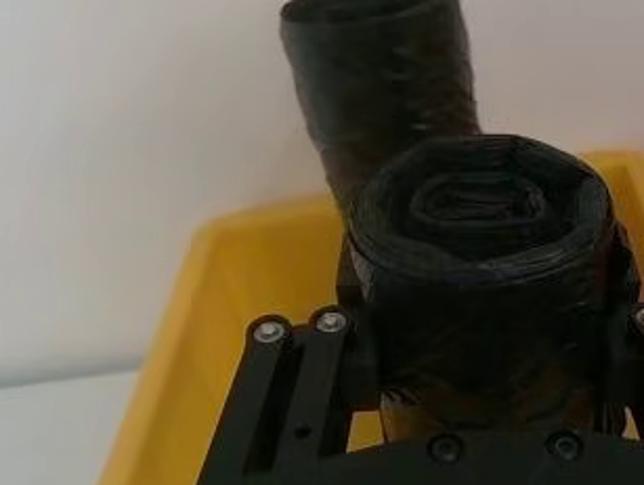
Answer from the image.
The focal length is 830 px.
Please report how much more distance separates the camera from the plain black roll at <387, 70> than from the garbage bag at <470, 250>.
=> Estimated 2.5 inches.
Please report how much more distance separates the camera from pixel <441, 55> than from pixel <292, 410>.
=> Estimated 3.0 inches.
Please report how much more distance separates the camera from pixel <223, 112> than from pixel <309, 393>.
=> Estimated 7.7 inches.
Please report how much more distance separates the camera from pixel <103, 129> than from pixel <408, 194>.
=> Estimated 7.3 inches.
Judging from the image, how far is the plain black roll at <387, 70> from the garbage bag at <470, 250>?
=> Estimated: 3.1 inches.
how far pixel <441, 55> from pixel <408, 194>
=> Estimated: 2.7 inches.
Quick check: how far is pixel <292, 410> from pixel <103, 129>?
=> Close to 9.3 inches.
